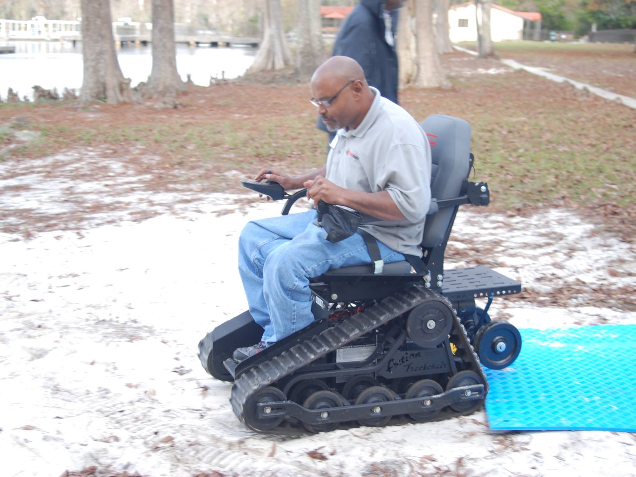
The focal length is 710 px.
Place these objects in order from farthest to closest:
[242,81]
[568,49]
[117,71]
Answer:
[568,49] → [242,81] → [117,71]

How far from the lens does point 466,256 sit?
6.30 m

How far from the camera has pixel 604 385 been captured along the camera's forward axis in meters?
3.93

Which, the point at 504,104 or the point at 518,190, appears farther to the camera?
the point at 504,104

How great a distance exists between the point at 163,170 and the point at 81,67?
2972 cm

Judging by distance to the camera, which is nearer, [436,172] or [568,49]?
[436,172]

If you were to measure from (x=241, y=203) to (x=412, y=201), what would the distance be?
15.9 ft

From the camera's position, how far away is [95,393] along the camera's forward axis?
3.78 meters

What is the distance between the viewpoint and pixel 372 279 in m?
3.51

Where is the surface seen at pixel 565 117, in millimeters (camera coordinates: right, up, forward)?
(4962, 2415, 14107)

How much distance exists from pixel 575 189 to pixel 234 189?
4.14 metres

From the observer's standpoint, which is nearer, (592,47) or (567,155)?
(567,155)

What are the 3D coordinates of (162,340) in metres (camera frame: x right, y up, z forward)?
(-1.00, -0.66, 4.57)

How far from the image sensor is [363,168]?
137 inches

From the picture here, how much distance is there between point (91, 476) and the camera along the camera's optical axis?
9.95ft

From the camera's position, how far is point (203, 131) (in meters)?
12.5

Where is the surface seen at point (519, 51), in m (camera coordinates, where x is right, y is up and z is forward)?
(14.36, 13.35, 50.29)

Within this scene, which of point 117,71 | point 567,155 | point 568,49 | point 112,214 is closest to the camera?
point 112,214

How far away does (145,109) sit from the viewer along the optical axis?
15.6 metres

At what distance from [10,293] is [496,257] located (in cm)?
402

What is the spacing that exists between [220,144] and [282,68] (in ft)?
59.4

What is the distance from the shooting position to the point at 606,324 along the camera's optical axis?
4926mm

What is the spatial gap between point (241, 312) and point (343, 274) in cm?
186
